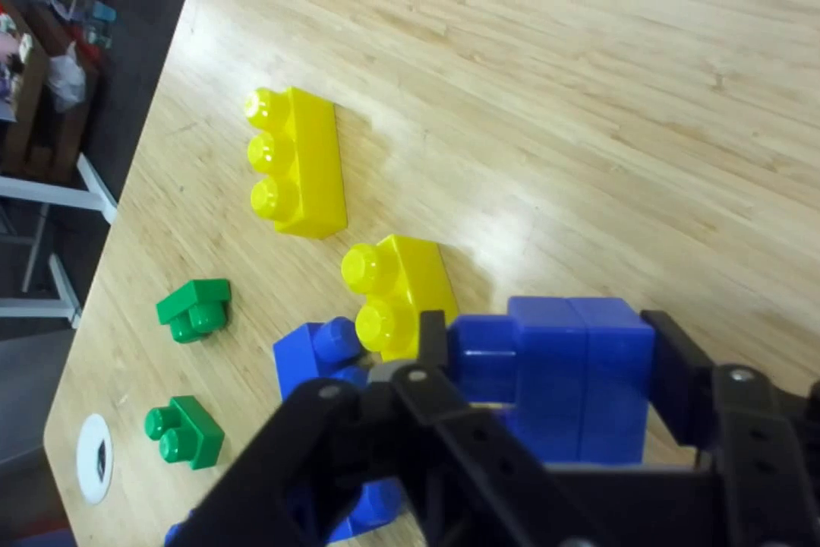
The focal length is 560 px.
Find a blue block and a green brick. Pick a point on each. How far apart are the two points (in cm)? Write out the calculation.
Blue block: pixel (551, 327), depth ≈ 14.7 cm
Green brick: pixel (183, 428), depth ≈ 45.4 cm
Offset across the image ≈ 26.5 cm
Depth offset = 45.4 − 14.7 = 30.7 cm
Distance = √(offset across the image² + depth offset²) = √(26.5² + 30.7²) = 40.6 cm
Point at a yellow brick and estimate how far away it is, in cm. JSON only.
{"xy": [392, 270], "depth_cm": 29.7}
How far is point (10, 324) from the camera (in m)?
2.28
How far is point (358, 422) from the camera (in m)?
0.11
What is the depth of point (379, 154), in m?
0.37
